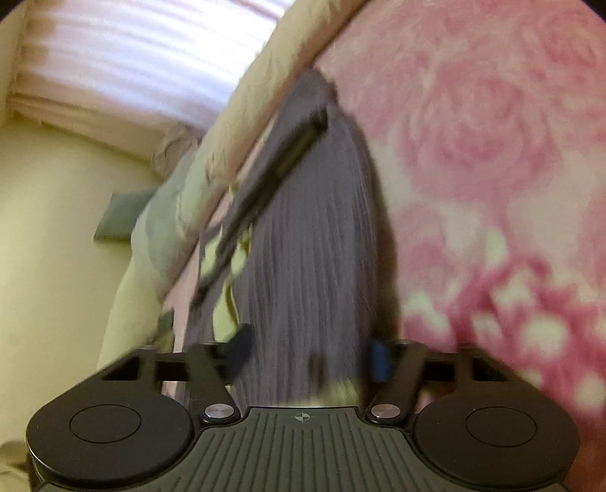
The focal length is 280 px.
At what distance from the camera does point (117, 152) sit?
4.953ft

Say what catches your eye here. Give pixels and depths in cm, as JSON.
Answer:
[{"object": "grey-green cushion", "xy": [121, 221], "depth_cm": 131.6}, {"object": "cardigan", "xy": [311, 242], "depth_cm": 22.0}]

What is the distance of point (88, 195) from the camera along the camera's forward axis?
1320 mm

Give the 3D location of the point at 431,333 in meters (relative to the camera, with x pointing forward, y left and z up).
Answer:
(0.123, -0.062, -0.036)

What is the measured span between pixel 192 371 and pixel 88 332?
1520mm

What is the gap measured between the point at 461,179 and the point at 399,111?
0.335 ft

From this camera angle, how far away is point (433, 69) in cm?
17.3

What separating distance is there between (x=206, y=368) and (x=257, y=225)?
0.984 ft

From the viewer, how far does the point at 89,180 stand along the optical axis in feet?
4.443

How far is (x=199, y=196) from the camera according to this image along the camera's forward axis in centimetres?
78.1

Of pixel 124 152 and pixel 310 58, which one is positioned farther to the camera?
pixel 124 152

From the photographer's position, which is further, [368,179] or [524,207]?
[368,179]

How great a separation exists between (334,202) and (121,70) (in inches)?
70.65

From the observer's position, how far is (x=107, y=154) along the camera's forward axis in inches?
57.75

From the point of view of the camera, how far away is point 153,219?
1.021 m

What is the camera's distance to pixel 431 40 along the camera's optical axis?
18.4cm

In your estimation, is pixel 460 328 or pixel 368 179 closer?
pixel 460 328

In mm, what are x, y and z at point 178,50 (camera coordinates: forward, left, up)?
(1089, 694, 1151)
